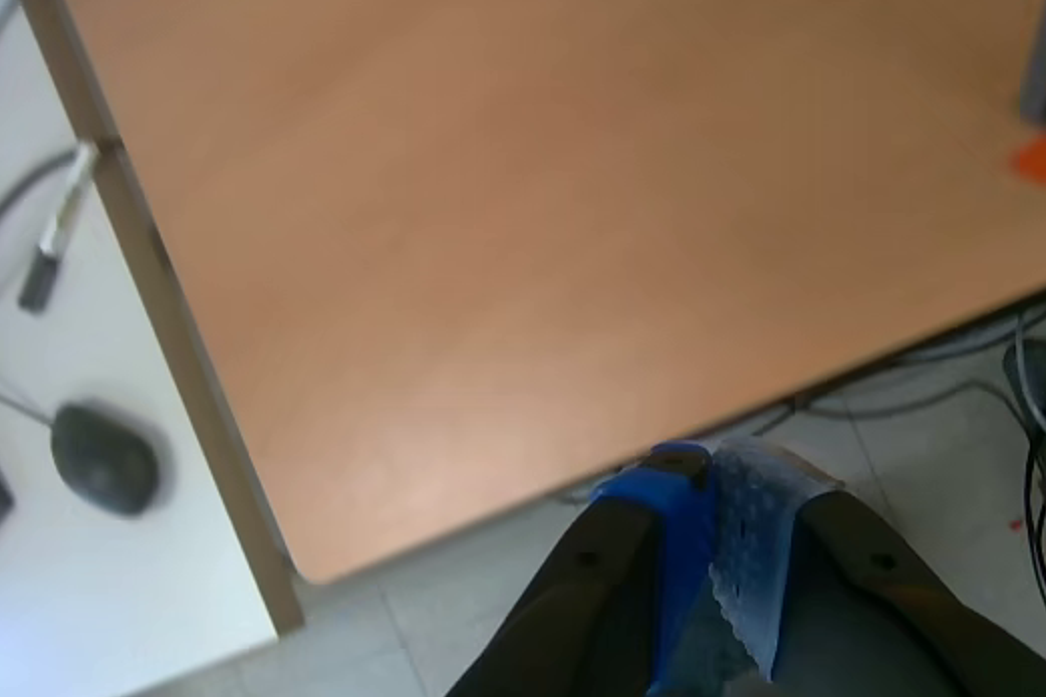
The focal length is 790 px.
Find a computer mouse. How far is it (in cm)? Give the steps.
Location: (103, 456)
Edge pixels: (82, 496), (123, 425)
Apparent span = sqrt((123 - 82)**2 + (496 - 425)**2) = 82 px
Actual span ~ 5.6 cm
Depth = focal length * actual span / apparent span = 790 * 5.6 / 82 = 54.0 cm
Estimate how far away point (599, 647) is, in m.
0.080
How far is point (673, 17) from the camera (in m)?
0.374
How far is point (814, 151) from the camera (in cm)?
35.9
